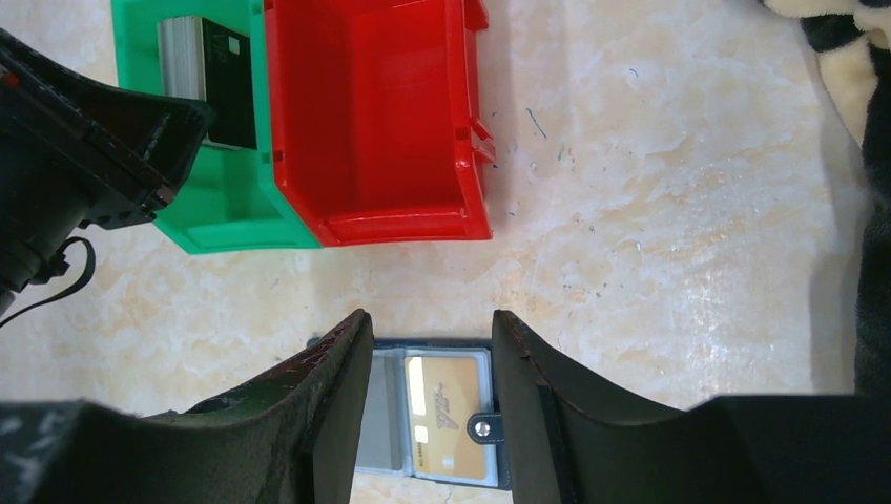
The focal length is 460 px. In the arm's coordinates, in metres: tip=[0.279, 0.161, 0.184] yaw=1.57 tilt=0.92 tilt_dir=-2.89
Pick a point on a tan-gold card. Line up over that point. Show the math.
Tan-gold card: at (450, 457)
Spot straight below the gripper: (515, 287)
Error right in the picture ~ -0.045 m
Error up in the picture ~ -0.121 m
Picture right, in the arm's axes = (cos(yaw), sin(yaw)) = (cos(1.57), sin(1.57)) = (0.001, 1.000)
Picture up, in the arm's axes = (-sin(yaw), cos(yaw)) = (-1.000, 0.001)
Move = error right * picture right + error up * picture up = -0.045 * (0.001, 1.000) + (-0.121) * (-1.000, 0.001) = (0.121, -0.045) m
Goal = tip + move = (0.279, 0.161) + (0.121, -0.045) = (0.400, 0.116) m
Distance to move = sqrt(0.121**2 + (-0.045)**2) = 0.129 m
Lined up before moving (within 0.02 m)? 0.129 >= 0.02, so no
